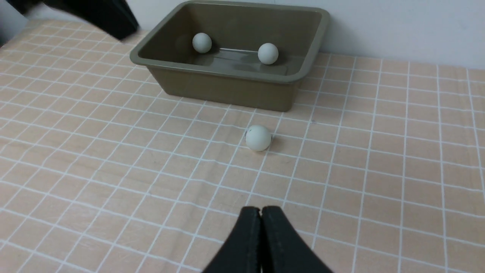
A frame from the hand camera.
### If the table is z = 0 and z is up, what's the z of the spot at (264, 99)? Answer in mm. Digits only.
29

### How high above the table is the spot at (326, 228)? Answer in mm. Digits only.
0

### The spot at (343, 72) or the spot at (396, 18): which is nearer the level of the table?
spot at (343, 72)

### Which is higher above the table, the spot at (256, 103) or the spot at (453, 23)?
spot at (453, 23)

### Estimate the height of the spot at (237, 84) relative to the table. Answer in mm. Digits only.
62

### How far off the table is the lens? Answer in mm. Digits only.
385

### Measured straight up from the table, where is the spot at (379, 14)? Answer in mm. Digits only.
84

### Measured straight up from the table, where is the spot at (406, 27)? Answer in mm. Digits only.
63

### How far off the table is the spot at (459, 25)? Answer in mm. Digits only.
75

